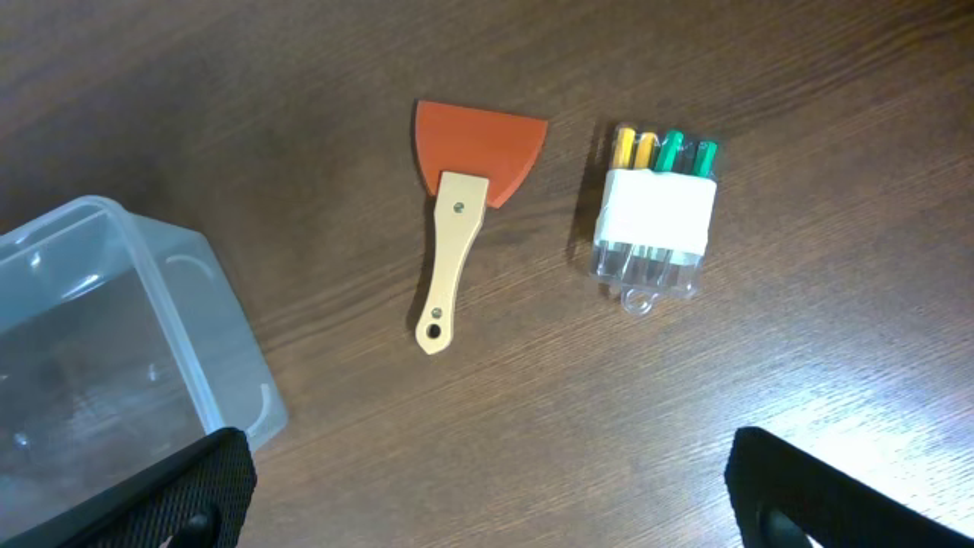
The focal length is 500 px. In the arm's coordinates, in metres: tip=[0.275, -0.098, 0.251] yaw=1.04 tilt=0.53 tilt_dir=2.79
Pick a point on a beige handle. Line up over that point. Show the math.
Beige handle: pixel (461, 195)
Going straight down, the gripper lands at: (521, 356)
Offset right in the image ~ -0.042 m
Offset up in the image ~ 0.113 m
Image right, in the arm's axes = (cos(yaw), sin(yaw)) = (cos(1.04), sin(1.04)) = (0.506, 0.862)
Image up, in the arm's axes = (-sin(yaw), cos(yaw)) = (-0.862, 0.506)
Move = offset right * image right + offset up * image up = -0.042 * (0.506, 0.862) + 0.113 * (-0.862, 0.506) = (-0.119, 0.021) m
Target = tip + move = (0.275, -0.098) + (-0.119, 0.021) = (0.156, -0.077) m
Length of the move = sqrt((-0.119)**2 + 0.021**2) = 0.121 m
Lined up already (within 0.02 m)? 0.121 >= 0.02, so no
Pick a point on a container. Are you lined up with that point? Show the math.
Container: pixel (133, 366)
Going straight down, the gripper lands at: (521, 356)
Offset right in the image ~ -0.308 m
Offset up in the image ~ -0.015 m
Image right, in the arm's axes = (cos(yaw), sin(yaw)) = (cos(1.04), sin(1.04)) = (0.506, 0.862)
Image up, in the arm's axes = (-sin(yaw), cos(yaw)) = (-0.862, 0.506)
Move = offset right * image right + offset up * image up = -0.308 * (0.506, 0.862) + (-0.015) * (-0.862, 0.506) = (-0.143, -0.273) m
Target = tip + move = (0.275, -0.098) + (-0.143, -0.273) = (0.132, -0.371) m
Length of the move = sqrt((-0.143)**2 + (-0.273)**2) = 0.308 m
Lined up (within 0.02 m)? 0.308 >= 0.02, so no
